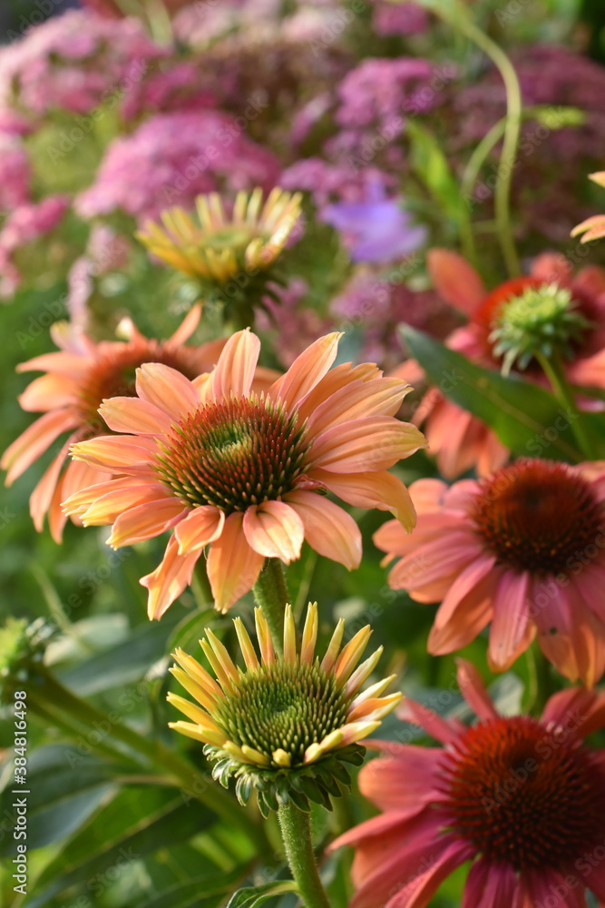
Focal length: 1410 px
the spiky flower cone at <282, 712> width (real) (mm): 47
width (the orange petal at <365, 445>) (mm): 11
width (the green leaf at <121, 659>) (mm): 25
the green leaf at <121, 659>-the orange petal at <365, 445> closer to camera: orange petal
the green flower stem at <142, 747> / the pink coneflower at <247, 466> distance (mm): 124
